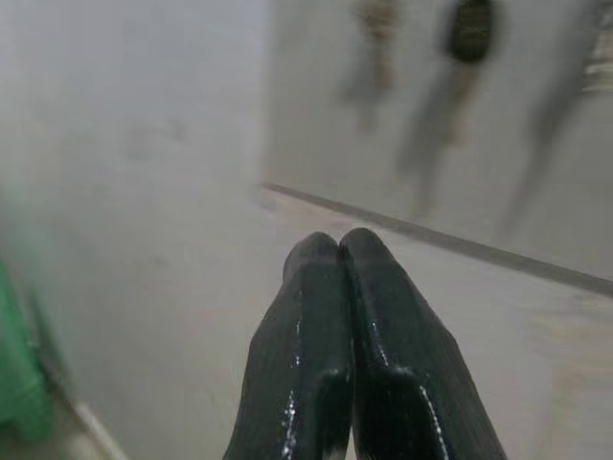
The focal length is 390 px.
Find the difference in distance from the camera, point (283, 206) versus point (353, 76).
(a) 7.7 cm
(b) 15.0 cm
a

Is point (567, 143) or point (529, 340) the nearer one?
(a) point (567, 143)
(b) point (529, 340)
a

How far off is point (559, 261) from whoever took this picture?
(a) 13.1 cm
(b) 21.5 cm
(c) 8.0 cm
b

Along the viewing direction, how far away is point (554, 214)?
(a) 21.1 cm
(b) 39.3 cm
a

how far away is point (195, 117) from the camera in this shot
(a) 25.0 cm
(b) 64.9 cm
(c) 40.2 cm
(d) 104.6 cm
c

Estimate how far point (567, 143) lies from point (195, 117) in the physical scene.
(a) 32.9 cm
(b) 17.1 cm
a

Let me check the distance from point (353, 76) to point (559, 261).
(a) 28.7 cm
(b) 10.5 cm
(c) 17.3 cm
c

